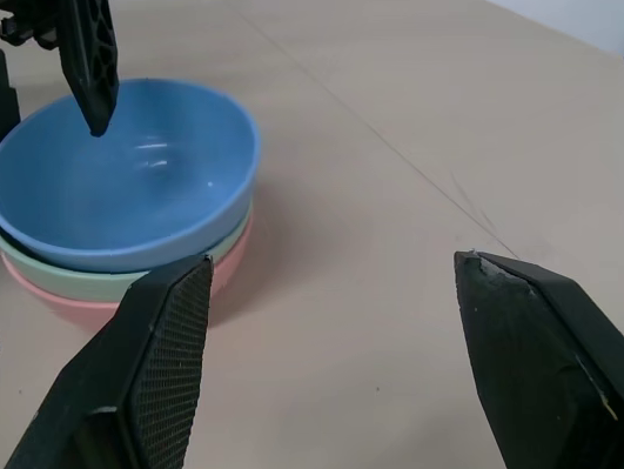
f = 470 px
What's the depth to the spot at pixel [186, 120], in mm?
I'd say 283 mm.
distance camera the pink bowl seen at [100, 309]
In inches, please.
I'd estimate 8.0 in.
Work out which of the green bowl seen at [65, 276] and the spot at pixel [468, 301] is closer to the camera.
The spot at pixel [468, 301], I think.
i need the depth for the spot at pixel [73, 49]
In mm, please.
Depth: 188 mm.
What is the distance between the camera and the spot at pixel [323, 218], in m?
0.348 m or so.
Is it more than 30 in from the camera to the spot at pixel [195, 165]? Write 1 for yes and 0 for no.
0
